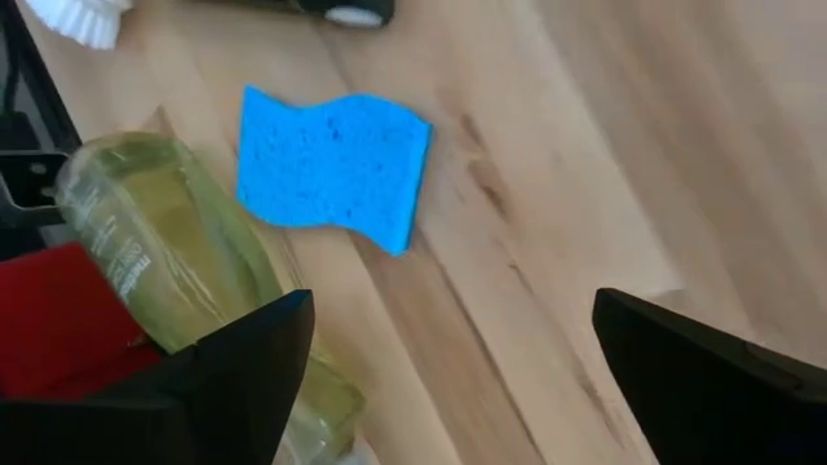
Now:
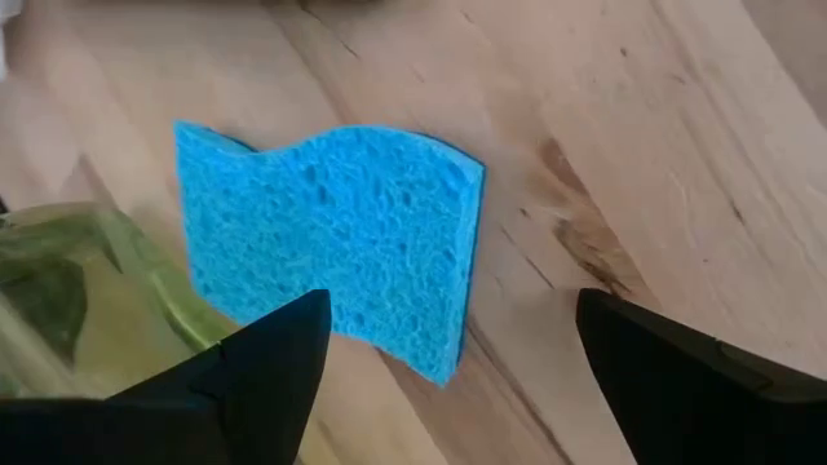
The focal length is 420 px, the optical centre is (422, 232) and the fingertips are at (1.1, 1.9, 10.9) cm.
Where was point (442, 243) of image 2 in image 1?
[403, 165]
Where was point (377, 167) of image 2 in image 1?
[370, 120]
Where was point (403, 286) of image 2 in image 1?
[378, 192]
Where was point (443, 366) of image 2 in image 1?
[397, 244]
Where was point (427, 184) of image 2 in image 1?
[398, 131]
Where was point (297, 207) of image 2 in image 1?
[319, 142]
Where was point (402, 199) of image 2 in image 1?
[383, 139]
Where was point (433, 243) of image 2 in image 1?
[398, 167]
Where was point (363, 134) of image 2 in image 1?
[364, 101]
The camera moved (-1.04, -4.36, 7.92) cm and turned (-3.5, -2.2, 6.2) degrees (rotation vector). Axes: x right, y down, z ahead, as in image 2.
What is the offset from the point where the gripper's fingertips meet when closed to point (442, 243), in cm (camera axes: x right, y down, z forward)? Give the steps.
Same point in image 1: (403, 165)
Lens distortion: small
Corrected for the turn = (403, 165) rotated by (3.5, 2.2, -6.2) degrees = (410, 140)
Disparity in y = 140 - 243 = -103 px
Pixels from centre = 140 - 232 = -92 px
Depth = (focal length * move down - pixels from centre * move ahead) / disparity = (420 * (-4.36) - (-92) * 7.92) / (-103) = (-1831.2 - (-728.64)) / (-103) = -1102.56 / (-103) = 10.7 cm
Right of the camera = (x - centre x) * depth / focal length = (442 - 422) * 10.7 / 420 = 0.5 cm
Down from the camera = (y - centre y) * depth / focal length = (243 - 232) * 10.7 / 420 = 0.3 cm
Offset = (right, down, depth) - fingertips = (0.5, 0.3, 10.7) - (1.1, 1.9, 10.9) = (-0.6, -1.6, -0.2) cm
Would the fingertips close on that exact spot? maybe
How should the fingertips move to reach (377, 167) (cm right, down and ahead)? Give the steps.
Same point in image 1: (370, 120)
Lens distortion: small
Corrected for the turn = (370, 120) rotated by (3.5, 2.2, -6.2) degrees = (372, 98)
Disparity in y = 98 - 167 = -69 px
Pixels from centre = 98 - 232 = -134 px
Depth = (focal length * move down - pixels from centre * move ahead) / disparity = (420 * (-4.36) - (-134) * 7.92) / (-69) = (-1831.2 - (-1061.28)) / (-69) = -769.92 / (-69) = 11.2 cm
Right of the camera = (x - centre x) * depth / focal length = (377 - 422) * 11.2 / 420 = -1.2 cm
Down from the camera = (y - centre y) * depth / focal length = (167 - 232) * 11.2 / 420 = -1.7 cm
Offset = (right, down, depth) - fingertips = (-1.2, -1.7, 11.2) - (1.1, 1.9, 10.9) = (-2.3, -3.6, 0.3) cm
Would the fingertips close on that exact spot? no
